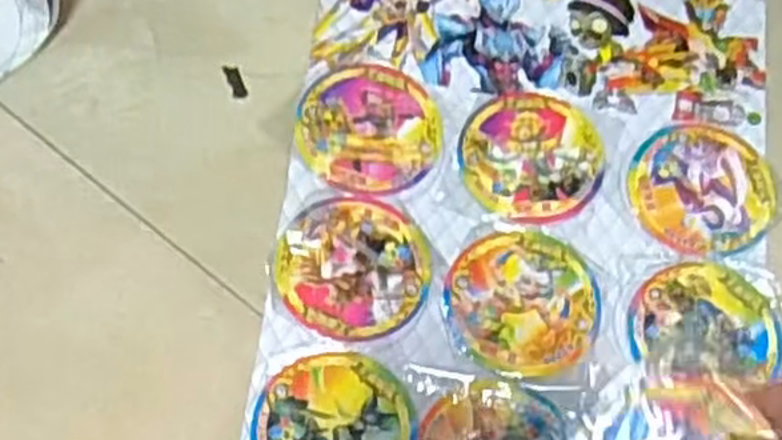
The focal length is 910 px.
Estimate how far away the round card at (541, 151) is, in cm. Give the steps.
Edge pixels: (458, 158), (606, 158)
Real size ≈ 9.8 cm
Size in pixels = 606 - 458 = 148 px
Distance = focal length × real size / size in pixels = 910 × 9.8 / 148 = 60.3 cm
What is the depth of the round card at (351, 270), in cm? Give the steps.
Edge pixels: (271, 269), (432, 269)
Real size ≈ 10.1 cm
Size in pixels = 432 - 271 = 161 px
Distance = focal length × real size / size in pixels = 910 × 10.1 / 161 = 57.1 cm
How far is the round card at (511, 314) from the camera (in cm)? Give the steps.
Edge pixels: (443, 305), (600, 305)
Real size ≈ 9.9 cm
Size in pixels = 600 - 443 = 157 px
Distance = focal length × real size / size in pixels = 910 × 9.9 / 157 = 57.4 cm
